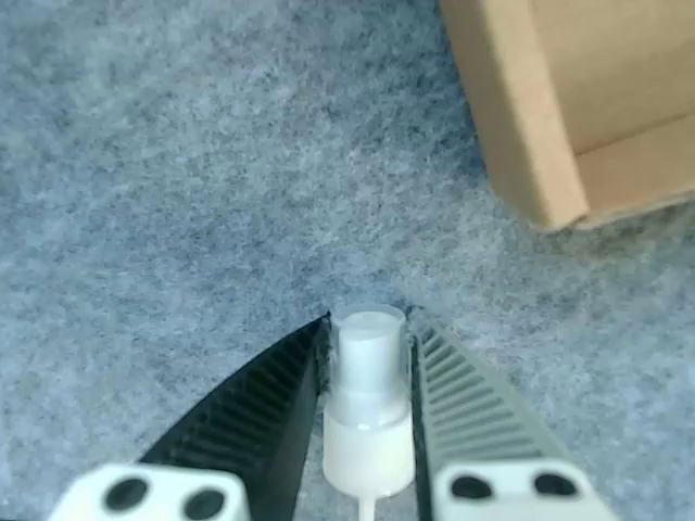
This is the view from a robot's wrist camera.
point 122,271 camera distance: 119 millimetres
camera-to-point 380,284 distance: 116 millimetres
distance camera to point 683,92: 96 millimetres
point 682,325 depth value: 114 millimetres
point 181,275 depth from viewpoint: 119 millimetres
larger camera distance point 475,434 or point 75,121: point 75,121
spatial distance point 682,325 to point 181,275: 118 millimetres
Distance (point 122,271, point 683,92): 128 millimetres
